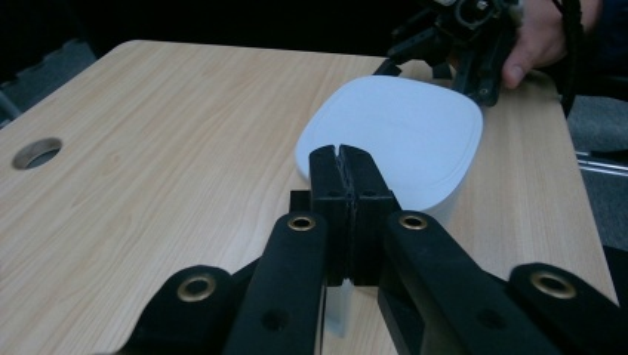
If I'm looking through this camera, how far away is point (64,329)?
21.6 centimetres.
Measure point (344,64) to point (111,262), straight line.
32.8 centimetres.
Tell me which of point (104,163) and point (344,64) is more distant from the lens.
Point (344,64).
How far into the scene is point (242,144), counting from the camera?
32.3 centimetres.
